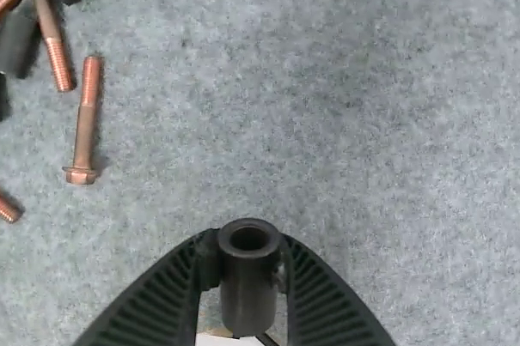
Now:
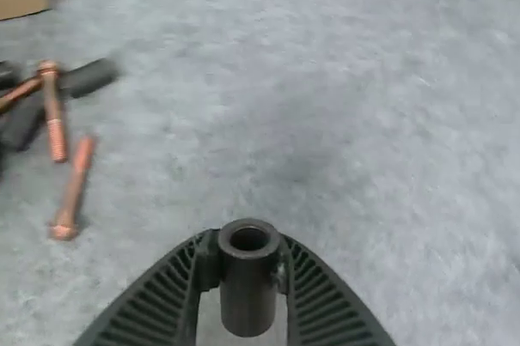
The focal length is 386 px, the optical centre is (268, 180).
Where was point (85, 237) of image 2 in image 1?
[107, 178]
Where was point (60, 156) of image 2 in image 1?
[64, 86]
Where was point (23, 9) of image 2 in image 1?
out of view
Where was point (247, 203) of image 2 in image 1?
[288, 137]
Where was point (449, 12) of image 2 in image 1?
out of view
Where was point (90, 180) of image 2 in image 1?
[104, 111]
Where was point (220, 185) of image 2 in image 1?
[254, 113]
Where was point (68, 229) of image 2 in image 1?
[86, 175]
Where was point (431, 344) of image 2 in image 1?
[489, 290]
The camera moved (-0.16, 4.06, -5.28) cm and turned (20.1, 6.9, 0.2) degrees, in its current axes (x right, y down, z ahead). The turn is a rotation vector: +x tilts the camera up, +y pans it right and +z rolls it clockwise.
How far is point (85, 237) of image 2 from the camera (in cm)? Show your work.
Match in image 1: (107, 178)
Lens distortion: small
Corrected for the turn = (107, 178) rotated by (-20.1, -6.9, -0.2) degrees = (36, 324)
Disparity in y = 324 - 237 = 87 px
Pixels from centre = 324 - 180 = 144 px
Depth = (focal length × move down - pixels from centre × move ahead) / disparity = (386 × 4.06 - 144 × (-5.28)) / 87 = (1567.16 - (-760.32)) / 87 = 2327.48 / 87 = 26.8 cm
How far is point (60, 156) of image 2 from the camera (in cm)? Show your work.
Match in image 1: (64, 86)
Lens distortion: small
Corrected for the turn = (64, 86) rotated by (-20.1, -6.9, -0.2) degrees = (6, 223)
Disparity in y = 223 - 156 = 67 px
Pixels from centre = 223 - 180 = 43 px
Depth = (focal length × move down - pixels from centre × move ahead) / disparity = (386 × 4.06 - 43 × (-5.28)) / 67 = (1567.16 - (-227.04)) / 67 = 1794.2 / 67 = 26.8 cm
